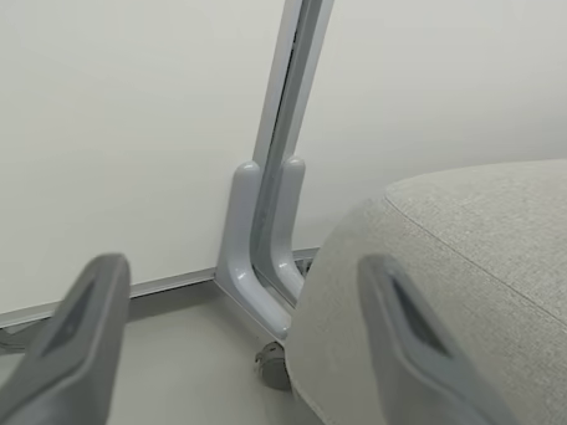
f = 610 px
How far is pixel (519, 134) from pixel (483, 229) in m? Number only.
0.705
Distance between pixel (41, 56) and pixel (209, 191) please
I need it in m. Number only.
0.277
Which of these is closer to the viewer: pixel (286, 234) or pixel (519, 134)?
pixel (286, 234)
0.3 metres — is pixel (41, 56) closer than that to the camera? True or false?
false
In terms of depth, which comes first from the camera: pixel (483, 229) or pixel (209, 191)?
pixel (483, 229)
